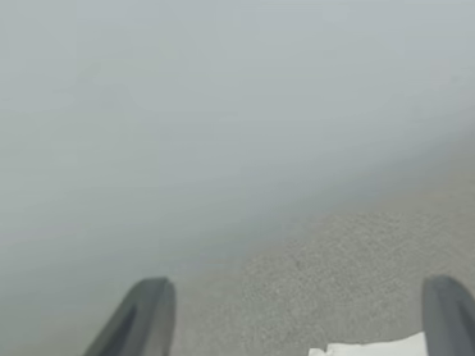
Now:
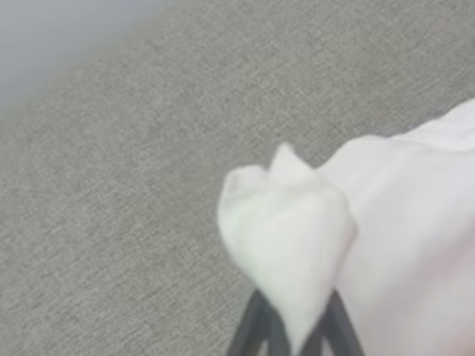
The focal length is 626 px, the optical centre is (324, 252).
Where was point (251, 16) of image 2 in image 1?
[378, 253]
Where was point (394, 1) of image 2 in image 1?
out of view
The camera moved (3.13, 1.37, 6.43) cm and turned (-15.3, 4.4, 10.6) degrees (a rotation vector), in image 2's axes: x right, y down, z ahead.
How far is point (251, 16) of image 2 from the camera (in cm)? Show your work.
In image 1: (378, 253)
Lens distortion: small
Without the rotation = (378, 253) rotated by (15.3, -4.4, -10.6) degrees = (314, 77)
Parallax in x = 314 - 251 = 63 px
Pixels from centre = 314 - 324 = -10 px
Depth = (focal length · move right - pixels from centre · move ahead) / parallax = (626 · 3.13 - (-10) · 6.43) / 63 = (1959.38 - (-64.3)) / 63 = 2023.68 / 63 = 32.1 cm
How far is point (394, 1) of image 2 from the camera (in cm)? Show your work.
In image 1: out of view, so can't triangulate
Depth by eye ≈ 29.8 cm
